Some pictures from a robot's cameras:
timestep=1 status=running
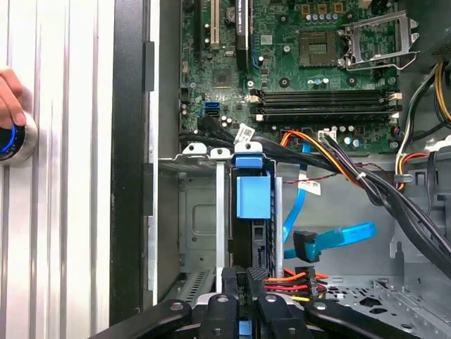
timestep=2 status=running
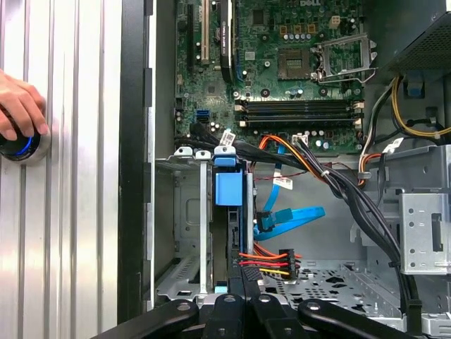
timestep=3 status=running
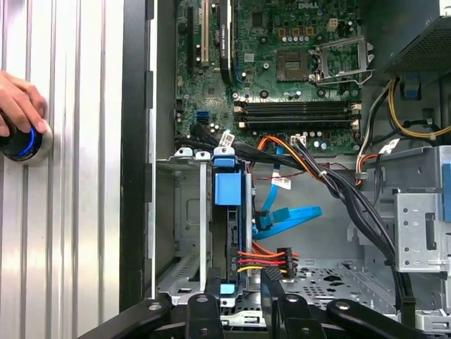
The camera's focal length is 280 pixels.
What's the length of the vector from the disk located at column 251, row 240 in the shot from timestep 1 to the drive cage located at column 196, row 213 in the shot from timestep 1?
around 162 mm

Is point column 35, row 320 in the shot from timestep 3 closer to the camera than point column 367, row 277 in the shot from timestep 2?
no

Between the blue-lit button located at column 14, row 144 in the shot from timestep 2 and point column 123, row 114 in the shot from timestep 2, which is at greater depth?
the blue-lit button located at column 14, row 144 in the shot from timestep 2

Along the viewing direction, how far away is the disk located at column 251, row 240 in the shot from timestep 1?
around 179 mm

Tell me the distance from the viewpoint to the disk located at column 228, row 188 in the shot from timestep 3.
around 231 mm

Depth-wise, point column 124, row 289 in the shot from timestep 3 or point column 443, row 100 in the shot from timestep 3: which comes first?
point column 124, row 289 in the shot from timestep 3

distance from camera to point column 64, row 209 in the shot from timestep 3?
around 408 mm

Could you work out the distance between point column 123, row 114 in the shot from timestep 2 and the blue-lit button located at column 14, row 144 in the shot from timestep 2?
around 254 mm

